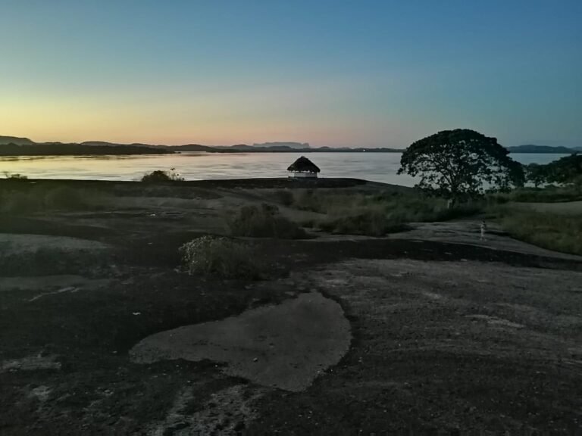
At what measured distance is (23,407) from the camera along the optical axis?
5277 millimetres

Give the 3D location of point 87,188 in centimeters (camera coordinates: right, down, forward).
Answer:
(-1239, -182, 3566)

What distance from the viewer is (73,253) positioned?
13.1 m

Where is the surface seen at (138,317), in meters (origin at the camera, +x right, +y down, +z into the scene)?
(-2.28, 1.49, 8.74)

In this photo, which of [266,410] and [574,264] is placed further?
[574,264]

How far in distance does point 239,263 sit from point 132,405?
6.51m

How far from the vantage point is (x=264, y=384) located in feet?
20.2

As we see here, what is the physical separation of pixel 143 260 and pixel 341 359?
7449 mm

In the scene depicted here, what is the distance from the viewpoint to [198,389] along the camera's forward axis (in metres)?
5.89

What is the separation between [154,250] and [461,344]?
9.00 metres

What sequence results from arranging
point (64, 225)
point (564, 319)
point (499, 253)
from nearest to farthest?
point (564, 319) → point (499, 253) → point (64, 225)

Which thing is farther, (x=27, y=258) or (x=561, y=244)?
(x=561, y=244)

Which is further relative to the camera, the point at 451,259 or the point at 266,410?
the point at 451,259

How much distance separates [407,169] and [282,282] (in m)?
21.2

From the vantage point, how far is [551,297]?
10141mm

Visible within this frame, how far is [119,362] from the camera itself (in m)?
6.85

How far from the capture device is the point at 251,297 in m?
10.2

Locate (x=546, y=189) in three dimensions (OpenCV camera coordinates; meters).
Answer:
(21.43, -2.39, 49.22)

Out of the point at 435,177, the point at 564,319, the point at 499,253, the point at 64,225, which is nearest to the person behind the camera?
the point at 564,319

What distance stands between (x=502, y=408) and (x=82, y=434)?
366 centimetres

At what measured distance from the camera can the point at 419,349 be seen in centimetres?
725

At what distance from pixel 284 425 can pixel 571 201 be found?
36813 mm

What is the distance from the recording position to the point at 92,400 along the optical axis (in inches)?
217
